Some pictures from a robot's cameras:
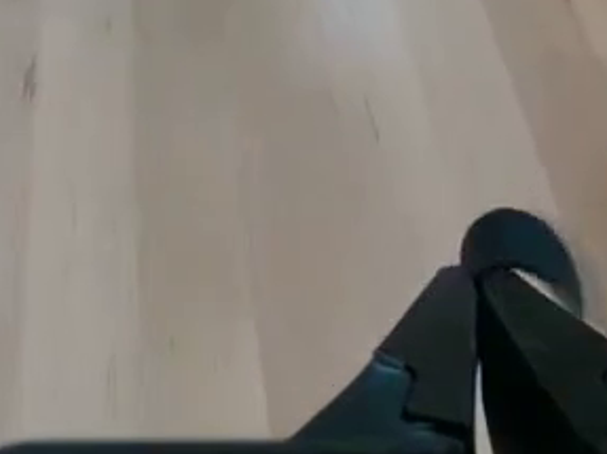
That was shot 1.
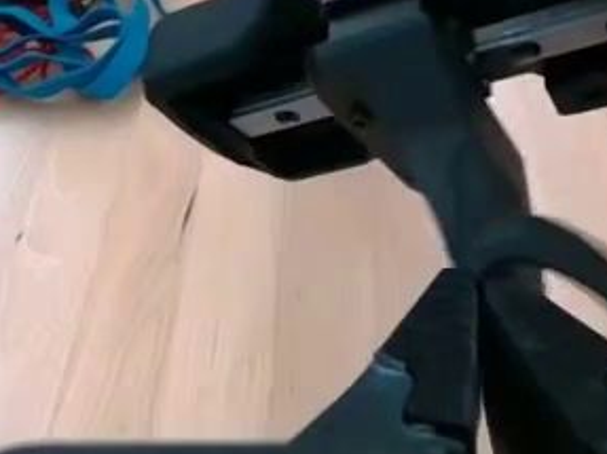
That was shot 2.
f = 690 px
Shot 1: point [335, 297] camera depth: 0.293 metres
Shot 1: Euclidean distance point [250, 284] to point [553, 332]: 0.227 metres
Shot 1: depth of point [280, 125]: 0.338 metres
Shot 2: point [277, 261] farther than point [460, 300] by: 0.265 metres
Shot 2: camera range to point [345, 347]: 0.319 metres
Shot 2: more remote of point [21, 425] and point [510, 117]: point [510, 117]
